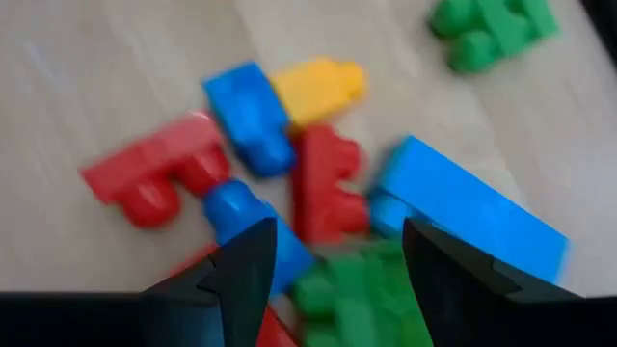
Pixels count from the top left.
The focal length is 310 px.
To push the red block located at [178, 153] off the farther of the photo's left and right edges, which side of it do I poke, right or left?
=> left
If the red block located at [178, 153] were nudged slightly leftward in the image, would it get farther sideways from the small yellow block located at [318, 87]?
=> yes
